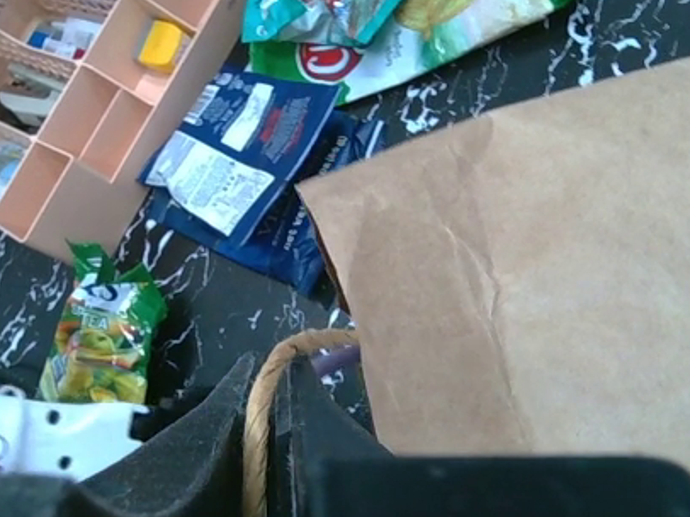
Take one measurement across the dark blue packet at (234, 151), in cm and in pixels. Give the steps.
True span: about 13.2 cm
Edges: (190, 211), (288, 81)
Apparent span = sqrt((288 - 190)^2 + (211 - 81)^2) = 163 px
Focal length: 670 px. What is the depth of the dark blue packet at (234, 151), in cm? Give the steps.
Distance = focal length * true span / apparent span = 670 * 13.2 / 163 = 54.3 cm
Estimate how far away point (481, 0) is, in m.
0.486
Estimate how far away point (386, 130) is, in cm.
51.9
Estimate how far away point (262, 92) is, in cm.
55.1
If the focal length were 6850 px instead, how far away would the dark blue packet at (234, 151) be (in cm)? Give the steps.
Distance = focal length * true span / apparent span = 6850 * 13.2 / 163 = 554.7 cm
